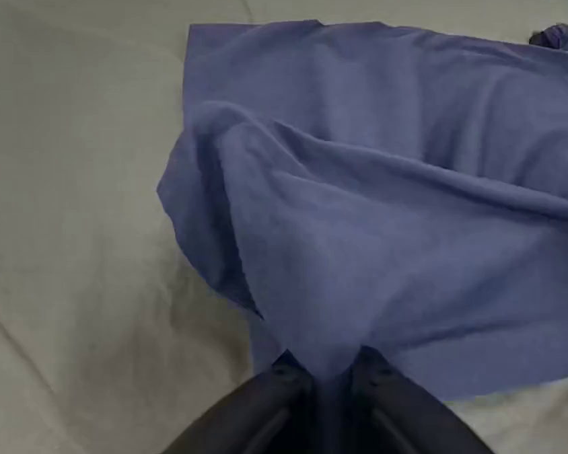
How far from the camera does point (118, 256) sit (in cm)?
19.4

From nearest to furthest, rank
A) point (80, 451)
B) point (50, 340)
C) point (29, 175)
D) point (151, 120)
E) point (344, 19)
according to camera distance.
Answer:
1. point (80, 451)
2. point (50, 340)
3. point (29, 175)
4. point (151, 120)
5. point (344, 19)

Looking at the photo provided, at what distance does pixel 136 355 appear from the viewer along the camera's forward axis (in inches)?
6.63

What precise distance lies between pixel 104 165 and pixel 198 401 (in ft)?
0.50

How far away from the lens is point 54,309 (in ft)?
0.57

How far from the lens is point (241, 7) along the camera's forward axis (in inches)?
14.27

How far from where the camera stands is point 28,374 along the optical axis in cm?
15.5

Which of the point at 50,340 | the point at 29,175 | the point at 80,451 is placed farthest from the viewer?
the point at 29,175

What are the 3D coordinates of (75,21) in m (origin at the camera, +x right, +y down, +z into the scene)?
(-0.227, -0.207, 0.328)

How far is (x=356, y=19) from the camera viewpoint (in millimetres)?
373

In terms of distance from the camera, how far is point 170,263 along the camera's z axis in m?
0.20

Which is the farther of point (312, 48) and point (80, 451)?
point (312, 48)

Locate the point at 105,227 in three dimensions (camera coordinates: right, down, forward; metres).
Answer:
(-0.101, 0.002, 0.203)

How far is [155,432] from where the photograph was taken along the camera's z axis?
0.15 metres

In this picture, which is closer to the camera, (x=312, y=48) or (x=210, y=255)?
(x=210, y=255)

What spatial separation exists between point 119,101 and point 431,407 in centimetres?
27.4

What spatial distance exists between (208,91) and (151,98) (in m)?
0.05

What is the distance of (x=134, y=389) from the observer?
0.524 feet

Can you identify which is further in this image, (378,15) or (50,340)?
(378,15)

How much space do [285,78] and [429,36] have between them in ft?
0.49

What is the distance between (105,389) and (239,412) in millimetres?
110

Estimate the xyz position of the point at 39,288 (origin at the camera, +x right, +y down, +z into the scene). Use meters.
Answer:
(-0.132, 0.035, 0.179)

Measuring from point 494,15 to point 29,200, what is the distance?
24.59 inches
